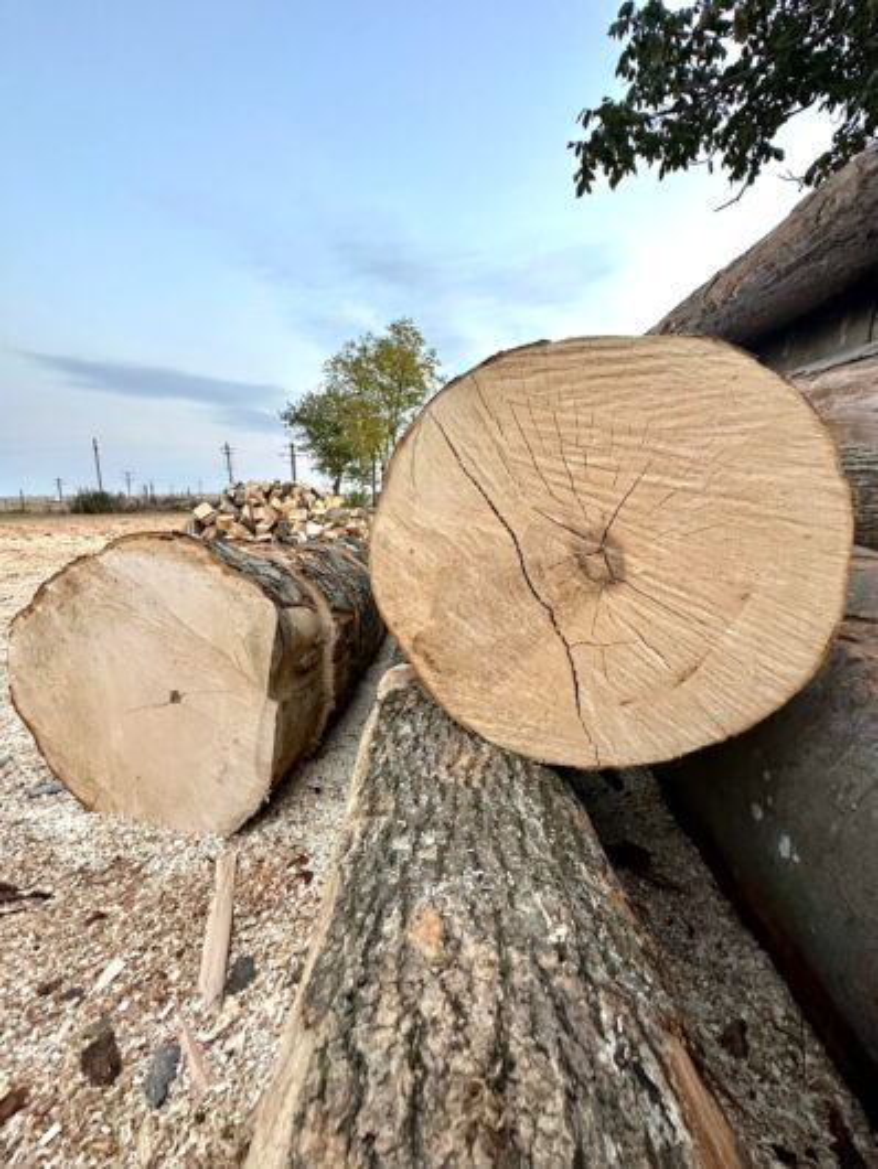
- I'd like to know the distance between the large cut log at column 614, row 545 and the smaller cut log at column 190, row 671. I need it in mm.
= 737
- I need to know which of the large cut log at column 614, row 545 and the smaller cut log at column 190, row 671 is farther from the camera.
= smaller cut log
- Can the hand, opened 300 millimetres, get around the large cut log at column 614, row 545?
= no
